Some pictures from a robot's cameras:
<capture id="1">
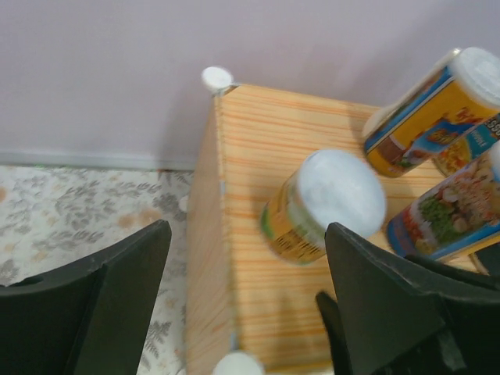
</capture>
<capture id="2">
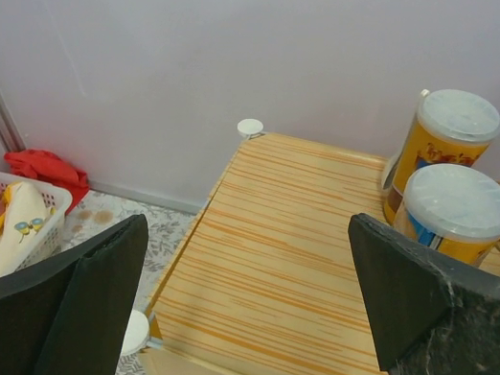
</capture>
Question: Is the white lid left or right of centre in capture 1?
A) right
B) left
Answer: A

